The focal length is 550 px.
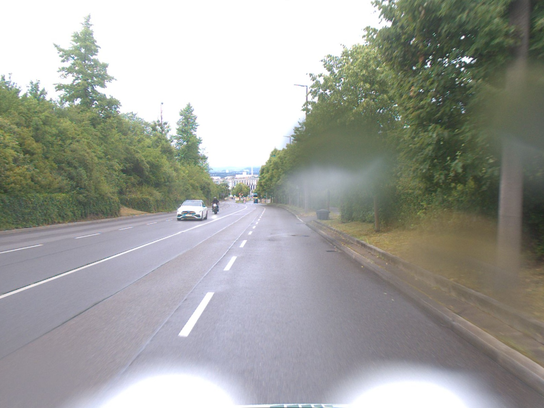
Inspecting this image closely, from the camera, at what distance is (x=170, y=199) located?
2436 inches

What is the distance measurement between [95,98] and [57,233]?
2382 centimetres

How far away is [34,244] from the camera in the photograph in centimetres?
1835

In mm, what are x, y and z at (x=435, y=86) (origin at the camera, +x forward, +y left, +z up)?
(8085, -2423, 1663)

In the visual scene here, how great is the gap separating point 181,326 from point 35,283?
15.1 ft

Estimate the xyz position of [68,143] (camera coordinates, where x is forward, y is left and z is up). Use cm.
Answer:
(3451, 1269, 359)

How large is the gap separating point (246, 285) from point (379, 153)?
10.6 metres

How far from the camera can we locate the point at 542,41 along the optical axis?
640 centimetres

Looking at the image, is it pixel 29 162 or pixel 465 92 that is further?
pixel 29 162

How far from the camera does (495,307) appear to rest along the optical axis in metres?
6.71

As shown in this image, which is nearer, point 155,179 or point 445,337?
point 445,337

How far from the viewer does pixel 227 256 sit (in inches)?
602

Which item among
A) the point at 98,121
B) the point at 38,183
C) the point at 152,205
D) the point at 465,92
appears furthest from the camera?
the point at 152,205

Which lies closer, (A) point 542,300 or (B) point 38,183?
(A) point 542,300

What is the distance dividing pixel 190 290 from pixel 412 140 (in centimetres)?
450

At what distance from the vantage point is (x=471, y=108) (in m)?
8.28

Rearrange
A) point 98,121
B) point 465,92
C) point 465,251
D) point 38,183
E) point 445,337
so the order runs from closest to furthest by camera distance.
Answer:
point 445,337, point 465,92, point 465,251, point 38,183, point 98,121

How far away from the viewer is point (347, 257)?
15.1m

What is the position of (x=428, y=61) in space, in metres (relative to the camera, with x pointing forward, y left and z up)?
(9.82, -2.83, 2.46)

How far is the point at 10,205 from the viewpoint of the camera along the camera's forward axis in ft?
78.8

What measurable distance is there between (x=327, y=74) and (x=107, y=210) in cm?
2376

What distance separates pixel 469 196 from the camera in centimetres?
1063

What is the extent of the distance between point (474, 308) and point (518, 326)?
1.03m
